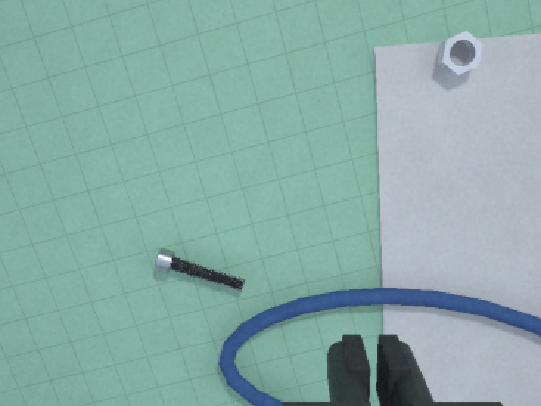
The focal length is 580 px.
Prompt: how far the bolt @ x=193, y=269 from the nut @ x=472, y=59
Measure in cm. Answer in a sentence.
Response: The real-world distance between the bolt @ x=193, y=269 and the nut @ x=472, y=59 is approximately 12.8 cm.

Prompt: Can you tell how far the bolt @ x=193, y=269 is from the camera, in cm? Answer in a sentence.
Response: The bolt @ x=193, y=269 has a depth from the camera of 22.7 cm.

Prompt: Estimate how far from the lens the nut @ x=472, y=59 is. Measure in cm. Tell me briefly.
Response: The nut @ x=472, y=59 is at a depth of 20.8 cm.

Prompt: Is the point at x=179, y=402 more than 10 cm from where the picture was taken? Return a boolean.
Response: true

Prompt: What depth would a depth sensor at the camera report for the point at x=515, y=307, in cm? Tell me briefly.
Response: The point at x=515, y=307 sits 23.0 cm from the camera.

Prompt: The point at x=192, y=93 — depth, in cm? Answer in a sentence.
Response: The distance from the camera to the point at x=192, y=93 comes out to 22.1 cm.

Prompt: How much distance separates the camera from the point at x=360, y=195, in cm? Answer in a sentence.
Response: The distance from the camera to the point at x=360, y=195 is 22.6 cm.

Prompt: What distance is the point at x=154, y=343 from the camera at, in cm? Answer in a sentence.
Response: Seen from the camera, the point at x=154, y=343 lies at a depth of 24.0 cm.

